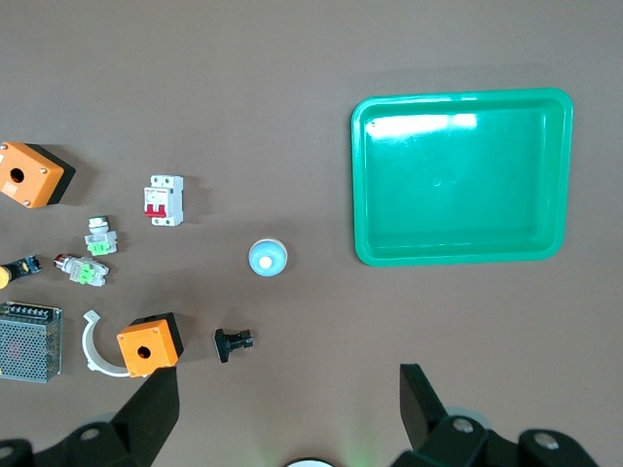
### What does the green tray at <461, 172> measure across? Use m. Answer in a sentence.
The span of the green tray at <461, 172> from edge to edge is 0.337 m.

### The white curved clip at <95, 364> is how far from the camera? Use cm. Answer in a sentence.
The white curved clip at <95, 364> is at a depth of 66.6 cm.

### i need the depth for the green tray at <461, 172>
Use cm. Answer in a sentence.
The camera is separated from the green tray at <461, 172> by 60.7 cm.

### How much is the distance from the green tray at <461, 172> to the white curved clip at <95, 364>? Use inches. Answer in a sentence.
The direct distance between the green tray at <461, 172> and the white curved clip at <95, 364> works out to 28.1 in.

